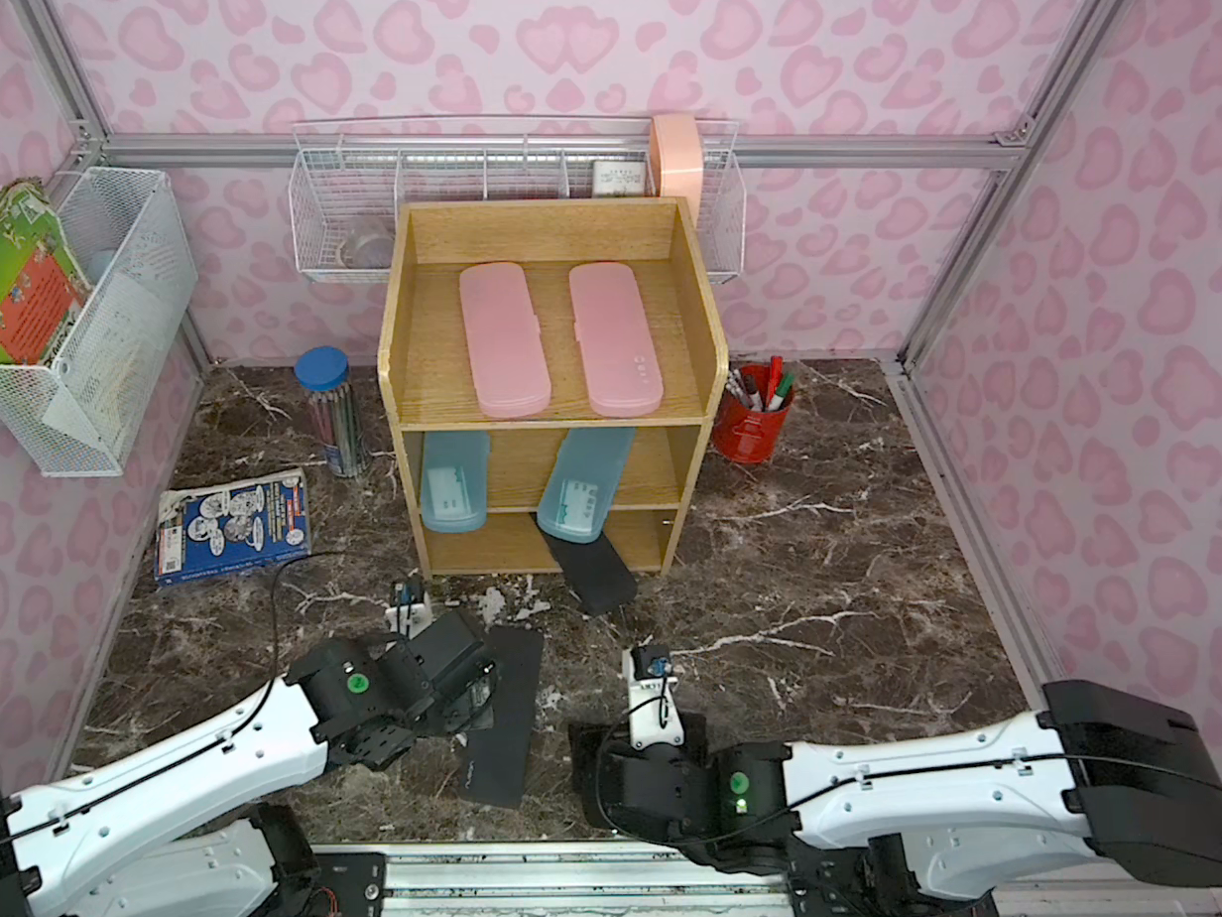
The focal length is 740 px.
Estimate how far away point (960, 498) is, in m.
1.092
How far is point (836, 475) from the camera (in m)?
1.086
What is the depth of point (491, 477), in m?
0.872
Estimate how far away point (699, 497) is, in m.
1.062
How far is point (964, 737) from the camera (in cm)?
48.6
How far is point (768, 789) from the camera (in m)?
0.551
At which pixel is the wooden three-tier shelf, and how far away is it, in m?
(553, 373), 0.777 m
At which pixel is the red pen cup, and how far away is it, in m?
(750, 412), 1.033 m
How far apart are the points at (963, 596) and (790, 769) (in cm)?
55.9
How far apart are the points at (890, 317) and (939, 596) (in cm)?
48.2
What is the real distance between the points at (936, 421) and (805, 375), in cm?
22.5
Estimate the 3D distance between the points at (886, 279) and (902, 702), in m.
0.638
